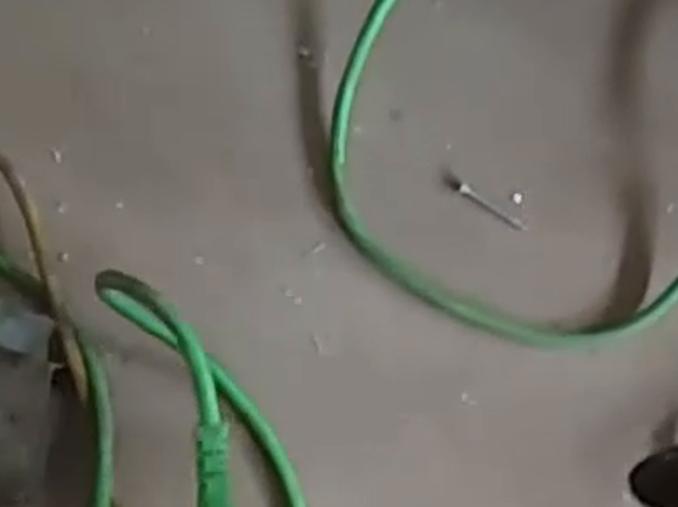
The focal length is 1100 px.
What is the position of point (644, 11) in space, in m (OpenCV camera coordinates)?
(0.155, -0.123, 0.561)

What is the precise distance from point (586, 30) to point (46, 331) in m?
0.305

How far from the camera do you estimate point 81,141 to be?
0.543m

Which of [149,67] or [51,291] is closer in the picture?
[51,291]

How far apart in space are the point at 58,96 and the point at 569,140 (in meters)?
0.255

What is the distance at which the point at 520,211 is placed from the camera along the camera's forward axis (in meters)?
0.537

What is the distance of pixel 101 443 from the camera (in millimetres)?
496

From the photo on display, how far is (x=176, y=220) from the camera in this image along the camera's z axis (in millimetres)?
536

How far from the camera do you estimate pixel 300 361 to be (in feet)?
1.691

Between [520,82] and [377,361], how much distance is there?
0.521ft

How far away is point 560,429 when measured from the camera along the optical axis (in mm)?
516

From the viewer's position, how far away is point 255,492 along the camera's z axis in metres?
0.500

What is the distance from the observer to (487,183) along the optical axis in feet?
1.766

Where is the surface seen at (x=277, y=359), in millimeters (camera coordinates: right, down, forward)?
(-29, 50, 517)

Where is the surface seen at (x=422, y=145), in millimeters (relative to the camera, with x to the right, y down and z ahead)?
(41, -53, 541)

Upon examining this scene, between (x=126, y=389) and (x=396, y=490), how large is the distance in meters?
0.133

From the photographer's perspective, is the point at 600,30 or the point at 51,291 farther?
the point at 600,30

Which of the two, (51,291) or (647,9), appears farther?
(647,9)

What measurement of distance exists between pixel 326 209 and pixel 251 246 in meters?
0.041

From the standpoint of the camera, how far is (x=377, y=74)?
54.8 centimetres

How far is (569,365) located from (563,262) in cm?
4.9
